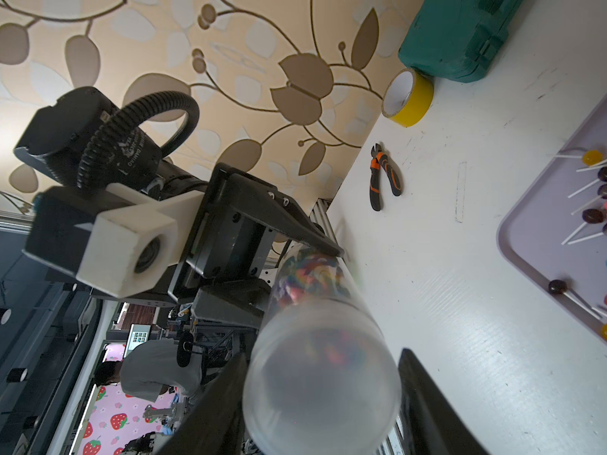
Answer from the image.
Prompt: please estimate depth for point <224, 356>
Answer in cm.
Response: 335.2 cm

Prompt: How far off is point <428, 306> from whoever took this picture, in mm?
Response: 382 mm

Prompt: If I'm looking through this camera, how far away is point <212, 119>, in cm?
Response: 61.7 cm

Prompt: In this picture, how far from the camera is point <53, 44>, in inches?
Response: 19.7 in

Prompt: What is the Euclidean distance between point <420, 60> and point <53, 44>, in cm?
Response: 68.0 cm

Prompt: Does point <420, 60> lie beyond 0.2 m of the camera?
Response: yes

